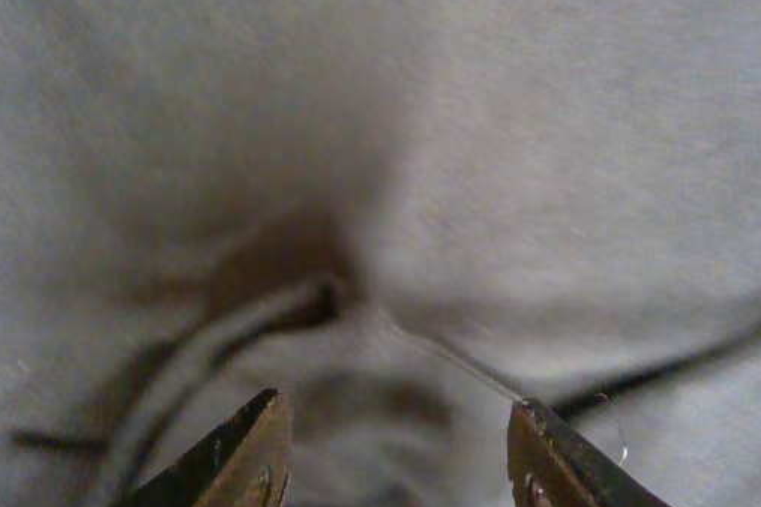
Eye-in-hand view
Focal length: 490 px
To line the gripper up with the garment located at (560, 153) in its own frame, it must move 1.2 inches up.
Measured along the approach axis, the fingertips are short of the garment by 3.2 inches.
